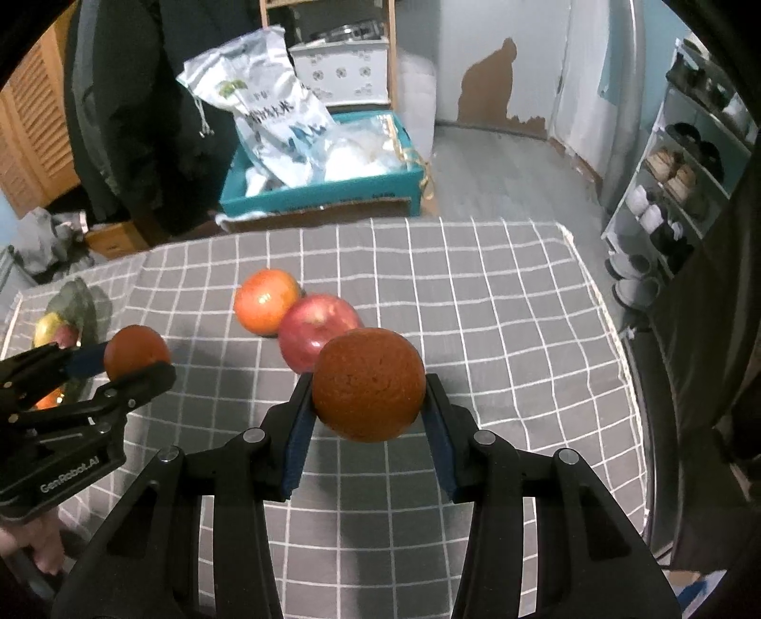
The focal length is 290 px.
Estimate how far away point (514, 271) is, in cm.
30.0
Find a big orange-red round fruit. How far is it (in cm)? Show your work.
Location: (265, 297)
Edges: (246, 329), (282, 270)
Apparent span = √((282 - 246)² + (329 - 270)²) = 69 px
Physical span ≈ 6.3 cm
Depth = focal length × physical span / apparent span = 290 × 6.3 / 69 = 26.5 cm
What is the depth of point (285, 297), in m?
0.25
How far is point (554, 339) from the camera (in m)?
0.25
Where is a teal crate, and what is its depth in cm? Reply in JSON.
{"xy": [403, 183], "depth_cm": 45.5}
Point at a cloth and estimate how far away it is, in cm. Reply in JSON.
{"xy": [500, 308], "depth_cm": 28.2}
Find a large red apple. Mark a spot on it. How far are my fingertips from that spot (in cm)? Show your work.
Where the fingertips would meet: pixel (370, 389), depth ≈ 12.9 cm
Large red apple: pixel (315, 319), depth ≈ 22.6 cm
Ahead = object depth - fingertip depth = 22.6 - 12.9 = 9.7 cm
Right of the fingertips ≈ -4.2 cm
Down from the fingertips ≈ -2.8 cm
Total distance = √(ahead² + right² + down²) = √(9.7² + (-4.2)² + (-2.8)²) = 10.9 cm
